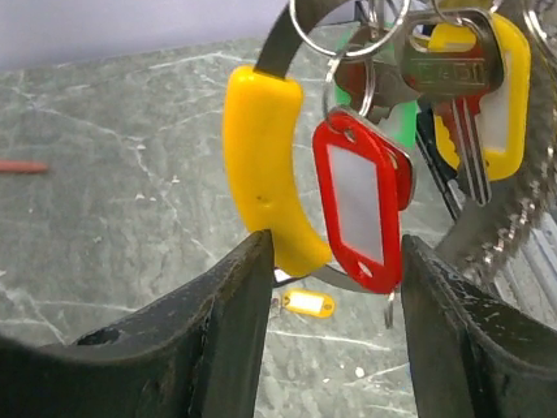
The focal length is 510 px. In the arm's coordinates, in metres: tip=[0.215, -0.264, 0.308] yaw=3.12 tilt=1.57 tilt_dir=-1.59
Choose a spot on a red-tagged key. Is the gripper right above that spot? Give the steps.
Red-tagged key: at (355, 168)
Where the gripper would land: (345, 246)
Error right in the picture: about 0.003 m
Error up in the picture: about 0.000 m
Picture right, in the arm's axes = (cos(yaw), sin(yaw)) = (cos(3.12), sin(3.12)) = (-1.000, 0.022)
Picture up, in the arm's axes = (-sin(yaw), cos(yaw)) = (-0.022, -1.000)
Move = error right * picture right + error up * picture up = 0.003 * (-1.000, 0.022) + 0.000 * (-0.022, -1.000) = (-0.003, 0.000) m
New position = tip + move = (0.215, -0.264) + (-0.003, 0.000) = (0.212, -0.264) m
Length of the move = sqrt((-0.003)^2 + 0.000^2) = 0.003 m
Lined up (within 0.02 m)? 0.003 < 0.02, so yes
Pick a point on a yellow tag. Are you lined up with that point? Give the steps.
Yellow tag: at (306, 302)
Where the gripper would land: (345, 246)
Error right in the picture: about -0.046 m
Error up in the picture: about 0.134 m (measured parallel to the ground, though from here the point appears below the landing spot)
Picture right, in the arm's axes = (cos(yaw), sin(yaw)) = (cos(3.12), sin(3.12)) = (-1.000, 0.022)
Picture up, in the arm's axes = (-sin(yaw), cos(yaw)) = (-0.022, -1.000)
Move = error right * picture right + error up * picture up = -0.046 * (-1.000, 0.022) + 0.134 * (-0.022, -1.000) = (0.043, -0.135) m
New position = tip + move = (0.215, -0.264) + (0.043, -0.135) = (0.258, -0.399) m
Length of the move = sqrt(0.043^2 + (-0.135)^2) = 0.142 m
Lined up (within 0.02 m)? 0.142 >= 0.02, so no
